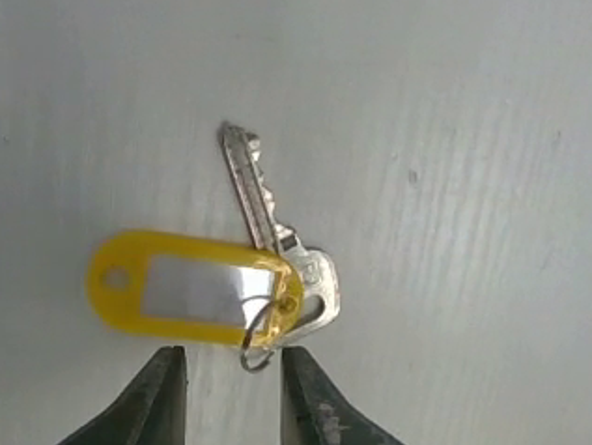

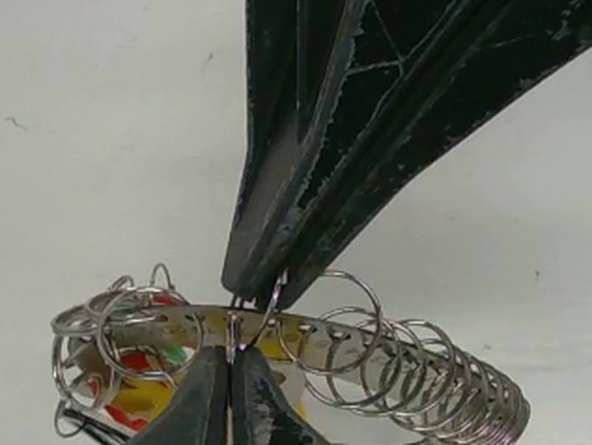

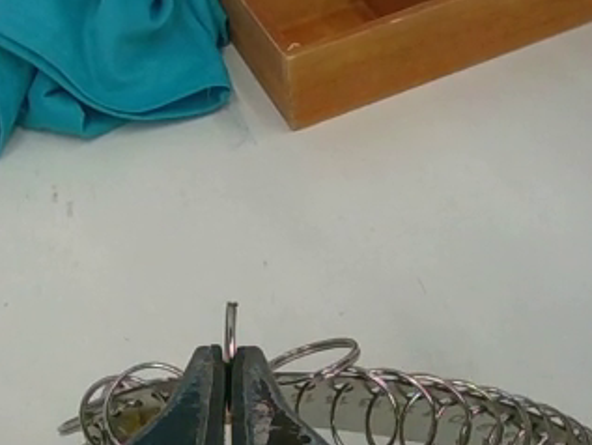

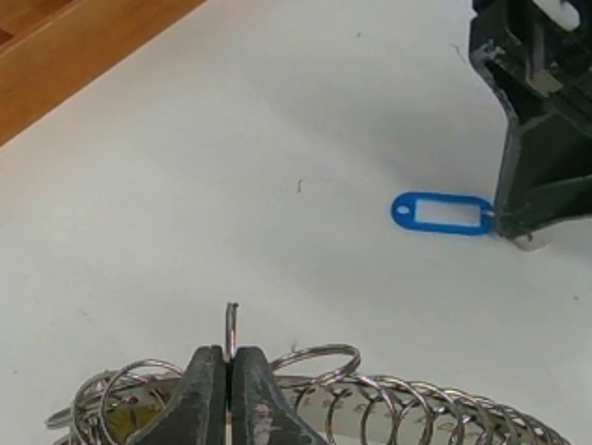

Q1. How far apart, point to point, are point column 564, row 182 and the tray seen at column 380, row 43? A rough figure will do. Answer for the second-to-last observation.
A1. 115 mm.

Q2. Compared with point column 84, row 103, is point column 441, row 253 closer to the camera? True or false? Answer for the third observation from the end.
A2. True.

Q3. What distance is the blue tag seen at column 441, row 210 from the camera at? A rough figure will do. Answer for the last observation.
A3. 354 mm.

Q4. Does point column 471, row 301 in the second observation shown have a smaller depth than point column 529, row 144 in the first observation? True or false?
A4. False.

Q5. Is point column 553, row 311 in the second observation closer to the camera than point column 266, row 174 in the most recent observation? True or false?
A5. True.

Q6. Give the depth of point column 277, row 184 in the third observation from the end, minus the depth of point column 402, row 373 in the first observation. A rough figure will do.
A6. -60 mm.

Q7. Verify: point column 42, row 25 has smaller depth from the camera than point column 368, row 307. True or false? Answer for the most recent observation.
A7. False.

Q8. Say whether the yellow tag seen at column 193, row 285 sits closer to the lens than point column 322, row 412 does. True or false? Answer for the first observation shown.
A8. False.

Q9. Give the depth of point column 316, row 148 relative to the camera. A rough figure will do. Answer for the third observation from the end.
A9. 116 mm.

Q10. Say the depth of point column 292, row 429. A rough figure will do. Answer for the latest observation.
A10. 97 mm.

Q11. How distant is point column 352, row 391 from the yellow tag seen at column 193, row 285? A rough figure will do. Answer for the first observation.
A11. 53 mm.

